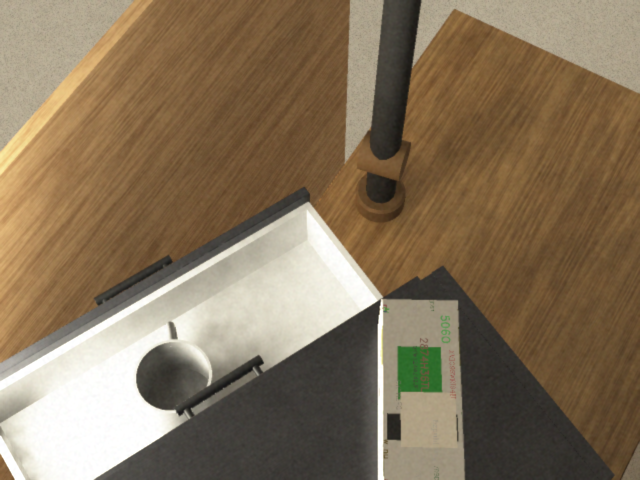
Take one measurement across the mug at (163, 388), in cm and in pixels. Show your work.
True size ≈ 9.2 cm
Endpoints: (145, 412), (196, 346)
Size in pixels = √((196 - 145)² + (412 - 346)²) = 83 px
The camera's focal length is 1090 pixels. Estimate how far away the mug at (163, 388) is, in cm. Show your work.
Depth = focal length × true size / size in pixels = 1090 × 9.2 / 83 = 120.8 cm
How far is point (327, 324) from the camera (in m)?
1.324
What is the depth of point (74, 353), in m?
1.242
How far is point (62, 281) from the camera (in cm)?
152.5
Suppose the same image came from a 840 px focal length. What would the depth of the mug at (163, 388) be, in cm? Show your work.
Depth = focal length × true size / size in pixels = 840 × 9.2 / 83 = 93.1 cm
